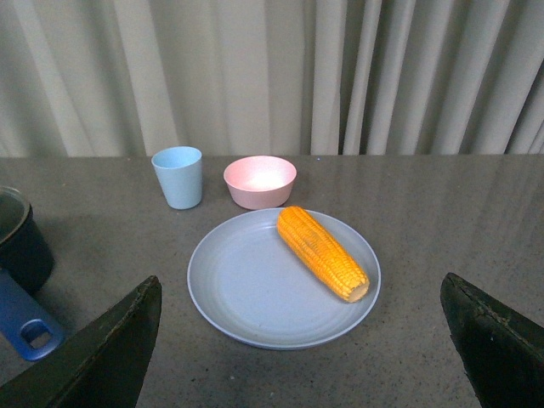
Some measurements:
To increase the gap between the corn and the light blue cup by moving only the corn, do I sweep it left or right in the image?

Right

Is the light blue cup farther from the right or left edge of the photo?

Right

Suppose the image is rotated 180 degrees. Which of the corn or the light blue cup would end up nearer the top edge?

The corn

